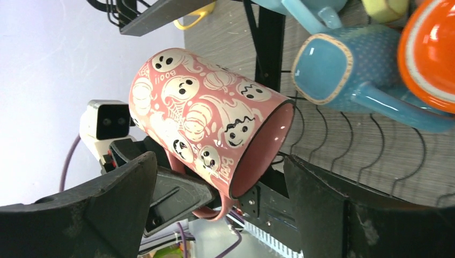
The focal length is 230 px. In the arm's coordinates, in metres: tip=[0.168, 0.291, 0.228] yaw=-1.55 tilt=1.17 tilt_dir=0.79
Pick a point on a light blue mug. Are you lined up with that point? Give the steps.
Light blue mug: pixel (346, 78)
Where the gripper would land, going straight down: (222, 159)
Gap right in the image ≈ 0.028 m
Gap up in the image ≈ 0.052 m
Image right, in the arm's axes = (cos(yaw), sin(yaw)) = (cos(-1.55), sin(-1.55)) = (0.021, -1.000)
Image up, in the arm's axes = (-sin(yaw), cos(yaw)) = (1.000, 0.021)
Move = gap right × image right + gap up × image up = 0.028 × (0.021, -1.000) + 0.052 × (1.000, 0.021) = (0.053, -0.027) m
New position = tip + move = (0.168, 0.291) + (0.053, -0.027) = (0.221, 0.264) m
Length of the move = √(0.053² + (-0.027)²) = 0.059 m
Lined up (within 0.02 m)? 0.059 ≥ 0.02, so no
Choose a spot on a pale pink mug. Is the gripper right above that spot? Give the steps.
Pale pink mug: pixel (217, 118)
Where the gripper would land, going straight down: (222, 159)
Gap right in the image ≈ -0.006 m
Gap up in the image ≈ 0.026 m
Image right, in the arm's axes = (cos(yaw), sin(yaw)) = (cos(-1.55), sin(-1.55)) = (0.021, -1.000)
Image up, in the arm's axes = (-sin(yaw), cos(yaw)) = (1.000, 0.021)
Move = gap right × image right + gap up × image up = -0.006 × (0.021, -1.000) + 0.026 × (1.000, 0.021) = (0.026, 0.007) m
New position = tip + move = (0.168, 0.291) + (0.026, 0.007) = (0.194, 0.298) m
Length of the move = √(0.026² + 0.007²) = 0.027 m
Lined up (within 0.02 m)? 0.027 ≥ 0.02, so no
